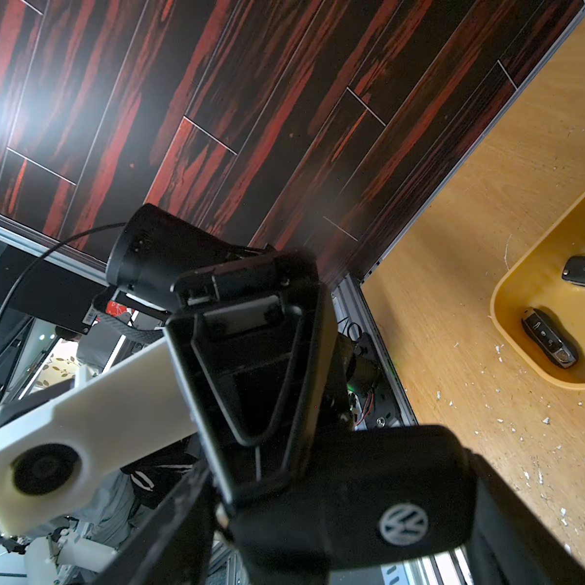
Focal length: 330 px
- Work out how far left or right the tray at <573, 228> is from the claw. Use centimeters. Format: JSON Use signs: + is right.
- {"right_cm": 30}
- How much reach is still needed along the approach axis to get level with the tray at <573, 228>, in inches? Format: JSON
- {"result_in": 13}
